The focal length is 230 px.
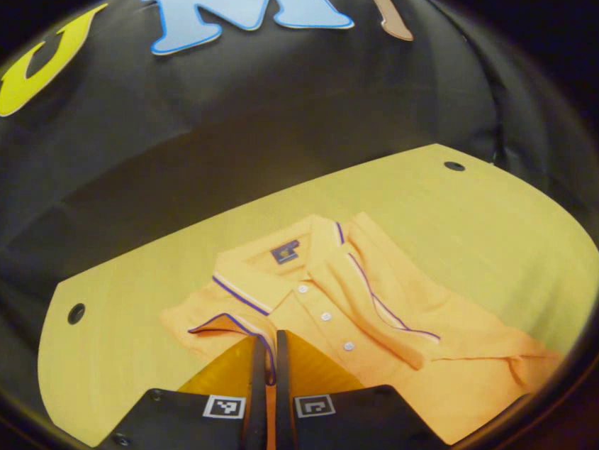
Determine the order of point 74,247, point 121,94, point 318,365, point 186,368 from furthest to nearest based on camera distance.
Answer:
point 74,247, point 121,94, point 186,368, point 318,365

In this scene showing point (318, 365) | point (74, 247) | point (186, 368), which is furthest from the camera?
point (74, 247)

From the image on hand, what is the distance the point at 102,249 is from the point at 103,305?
181 mm

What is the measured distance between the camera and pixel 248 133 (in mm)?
367

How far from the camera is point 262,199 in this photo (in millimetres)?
434

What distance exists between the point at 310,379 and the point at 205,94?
42.7cm

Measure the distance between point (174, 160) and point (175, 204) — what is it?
0.317 feet

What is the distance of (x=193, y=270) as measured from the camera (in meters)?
0.292

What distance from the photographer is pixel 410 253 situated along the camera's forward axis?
25.2 cm

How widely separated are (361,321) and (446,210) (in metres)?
0.250

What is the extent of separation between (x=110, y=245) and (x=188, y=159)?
0.274 m

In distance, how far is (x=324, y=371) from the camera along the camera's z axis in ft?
0.264

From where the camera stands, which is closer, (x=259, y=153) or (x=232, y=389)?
(x=232, y=389)

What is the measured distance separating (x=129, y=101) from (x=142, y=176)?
16.3 cm

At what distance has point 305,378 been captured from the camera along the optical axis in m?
0.075

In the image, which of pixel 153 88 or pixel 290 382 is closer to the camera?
pixel 290 382

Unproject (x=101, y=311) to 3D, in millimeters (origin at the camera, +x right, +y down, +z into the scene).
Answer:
(-304, 153, 227)

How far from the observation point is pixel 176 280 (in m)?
0.278

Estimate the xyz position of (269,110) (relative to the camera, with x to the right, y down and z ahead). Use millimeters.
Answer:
(-46, -226, 346)

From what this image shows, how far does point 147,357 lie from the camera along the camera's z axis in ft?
0.558

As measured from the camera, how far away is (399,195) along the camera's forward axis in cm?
35.8

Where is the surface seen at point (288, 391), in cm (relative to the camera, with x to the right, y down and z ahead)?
(-0.1, 7.1, 6.4)

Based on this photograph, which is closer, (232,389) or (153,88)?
(232,389)
